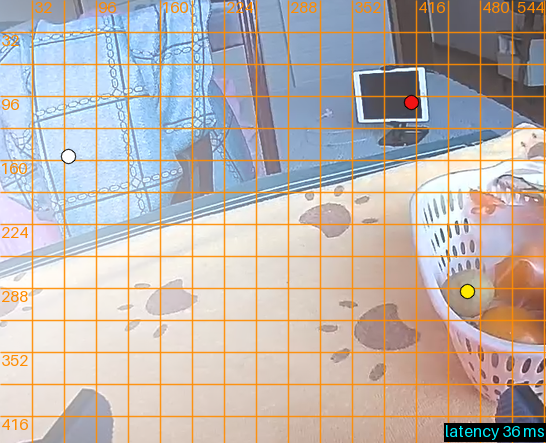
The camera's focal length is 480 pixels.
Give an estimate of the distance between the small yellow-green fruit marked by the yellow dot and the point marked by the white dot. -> 553 mm
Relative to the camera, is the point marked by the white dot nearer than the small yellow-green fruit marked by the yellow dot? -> nope
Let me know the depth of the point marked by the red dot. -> 1418 mm
